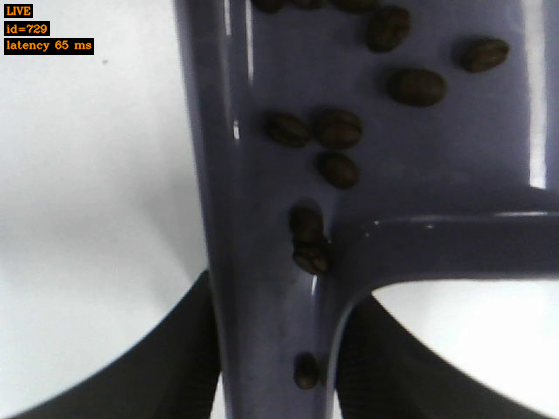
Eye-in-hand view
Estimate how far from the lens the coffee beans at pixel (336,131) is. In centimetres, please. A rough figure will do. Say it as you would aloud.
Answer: nine centimetres
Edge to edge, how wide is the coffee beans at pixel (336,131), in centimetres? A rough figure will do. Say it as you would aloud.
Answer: one centimetre
